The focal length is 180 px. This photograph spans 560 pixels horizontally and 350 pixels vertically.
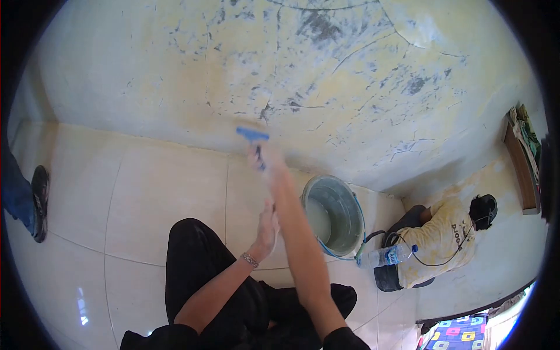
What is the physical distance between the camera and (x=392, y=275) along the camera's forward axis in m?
0.706

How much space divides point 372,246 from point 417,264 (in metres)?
0.284

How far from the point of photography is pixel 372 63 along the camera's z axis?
1.074ft

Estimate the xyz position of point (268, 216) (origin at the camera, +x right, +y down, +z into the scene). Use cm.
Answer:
(-1.9, 7.5, 35.6)

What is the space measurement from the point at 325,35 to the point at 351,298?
0.720 metres

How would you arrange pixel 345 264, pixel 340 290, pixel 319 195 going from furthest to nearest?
pixel 345 264 > pixel 319 195 > pixel 340 290

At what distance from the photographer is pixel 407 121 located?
501 millimetres

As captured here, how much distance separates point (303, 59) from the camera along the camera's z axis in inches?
13.07

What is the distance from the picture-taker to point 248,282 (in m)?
0.420

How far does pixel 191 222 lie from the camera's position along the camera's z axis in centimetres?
34.0

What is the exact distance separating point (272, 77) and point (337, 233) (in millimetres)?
582

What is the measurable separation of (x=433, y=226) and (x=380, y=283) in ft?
1.377

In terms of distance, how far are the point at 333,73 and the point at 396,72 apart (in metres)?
0.183

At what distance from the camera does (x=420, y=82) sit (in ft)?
1.112

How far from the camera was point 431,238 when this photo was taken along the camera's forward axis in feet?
1.977

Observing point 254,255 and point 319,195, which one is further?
point 319,195

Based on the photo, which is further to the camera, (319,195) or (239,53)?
(319,195)

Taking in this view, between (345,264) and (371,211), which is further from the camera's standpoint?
(371,211)

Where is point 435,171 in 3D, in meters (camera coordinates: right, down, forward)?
(1.018, -0.049, 0.823)

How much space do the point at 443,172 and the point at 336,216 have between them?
93.5 cm

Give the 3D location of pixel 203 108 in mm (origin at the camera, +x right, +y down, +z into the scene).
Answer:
(-206, -198, 443)

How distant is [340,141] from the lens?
62.6cm

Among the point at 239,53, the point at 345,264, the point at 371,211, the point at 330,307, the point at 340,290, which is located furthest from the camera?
the point at 371,211
